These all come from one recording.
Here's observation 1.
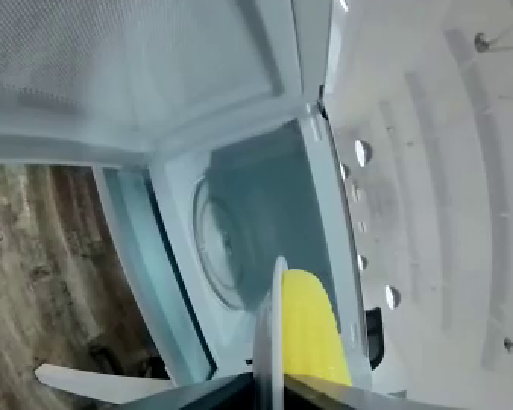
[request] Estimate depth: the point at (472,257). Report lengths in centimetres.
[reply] 287.2 cm
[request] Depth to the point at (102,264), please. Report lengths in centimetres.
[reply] 93.5 cm
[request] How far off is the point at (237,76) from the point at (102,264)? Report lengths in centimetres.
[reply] 109.3 cm
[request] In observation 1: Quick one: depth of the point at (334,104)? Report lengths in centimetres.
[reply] 500.2 cm
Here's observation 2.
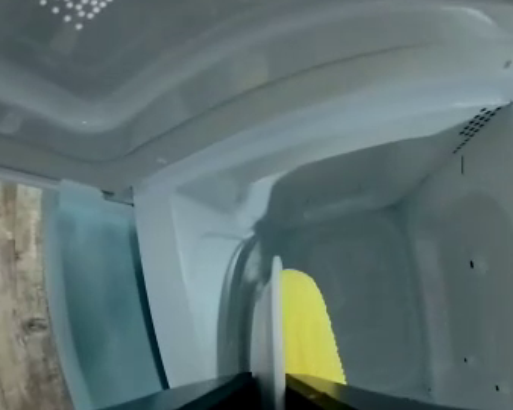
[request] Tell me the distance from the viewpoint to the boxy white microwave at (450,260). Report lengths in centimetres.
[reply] 18.5 cm
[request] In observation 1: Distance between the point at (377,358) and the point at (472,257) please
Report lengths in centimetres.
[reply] 367.4 cm
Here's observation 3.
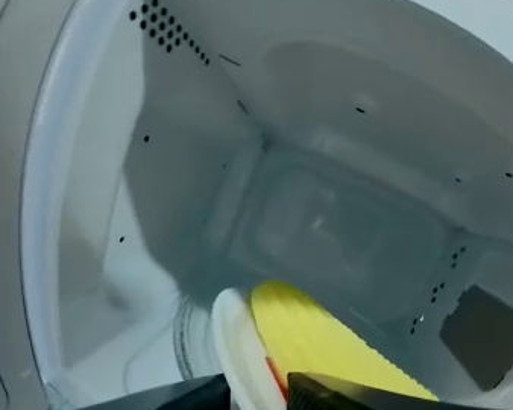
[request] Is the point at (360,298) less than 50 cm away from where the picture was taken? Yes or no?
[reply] yes
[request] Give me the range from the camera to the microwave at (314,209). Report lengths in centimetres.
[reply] 27.4 cm
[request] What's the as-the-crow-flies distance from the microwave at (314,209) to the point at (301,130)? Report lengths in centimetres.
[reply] 9.4 cm
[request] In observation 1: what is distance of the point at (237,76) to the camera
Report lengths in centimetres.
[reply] 17.4 cm
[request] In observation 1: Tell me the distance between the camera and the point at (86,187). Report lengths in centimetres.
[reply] 99.3 cm
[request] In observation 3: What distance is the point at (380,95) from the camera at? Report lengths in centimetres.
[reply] 13.7 cm
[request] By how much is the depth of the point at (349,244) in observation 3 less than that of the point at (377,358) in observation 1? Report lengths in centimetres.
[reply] 53.6 cm
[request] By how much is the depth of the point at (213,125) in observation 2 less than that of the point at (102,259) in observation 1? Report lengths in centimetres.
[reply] 85.2 cm
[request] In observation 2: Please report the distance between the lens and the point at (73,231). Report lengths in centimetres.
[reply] 10.4 cm
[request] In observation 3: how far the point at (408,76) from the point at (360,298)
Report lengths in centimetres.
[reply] 24.1 cm
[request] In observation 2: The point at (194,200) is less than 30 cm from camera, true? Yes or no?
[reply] yes
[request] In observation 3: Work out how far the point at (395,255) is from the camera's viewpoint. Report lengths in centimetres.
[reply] 25.6 cm
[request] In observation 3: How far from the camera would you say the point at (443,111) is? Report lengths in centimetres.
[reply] 11.6 cm
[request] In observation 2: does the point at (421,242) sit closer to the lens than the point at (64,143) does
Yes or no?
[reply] no
